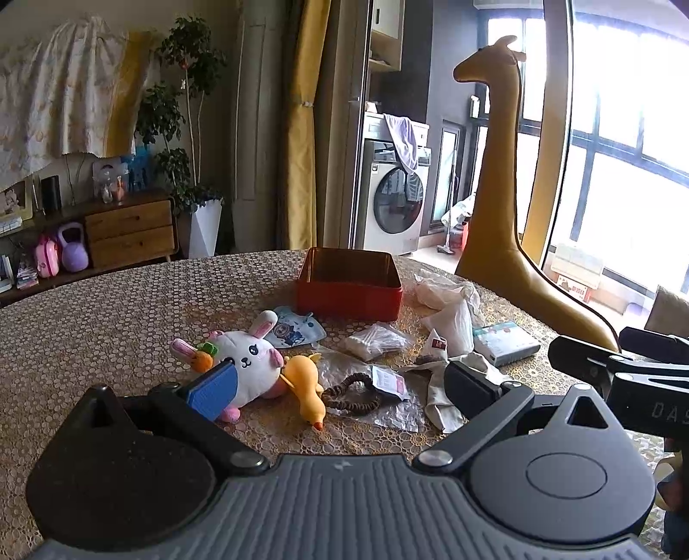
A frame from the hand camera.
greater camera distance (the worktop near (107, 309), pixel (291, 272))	Pixel (291, 272).
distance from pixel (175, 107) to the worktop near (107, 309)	1.438 m.
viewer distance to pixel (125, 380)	0.360 m.
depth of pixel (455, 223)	2.637 m.
